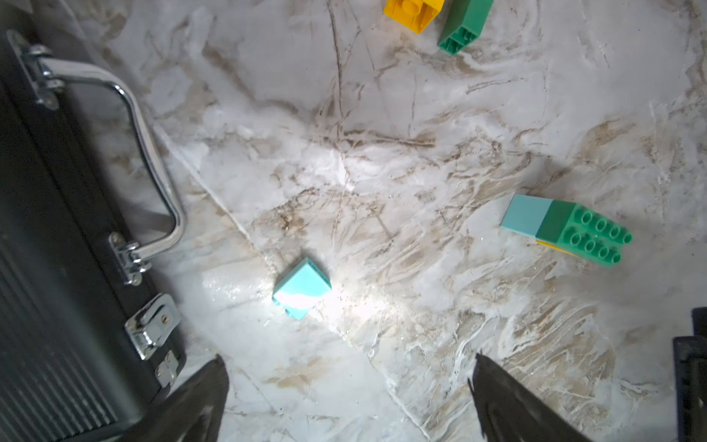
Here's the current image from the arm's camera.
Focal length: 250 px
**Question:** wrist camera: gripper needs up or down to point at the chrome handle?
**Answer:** up

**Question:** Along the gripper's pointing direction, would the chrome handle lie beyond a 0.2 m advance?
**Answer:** no

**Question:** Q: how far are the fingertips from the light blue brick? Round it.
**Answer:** approximately 0.12 m

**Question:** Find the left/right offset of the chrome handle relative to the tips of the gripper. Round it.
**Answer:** left by 0.14 m

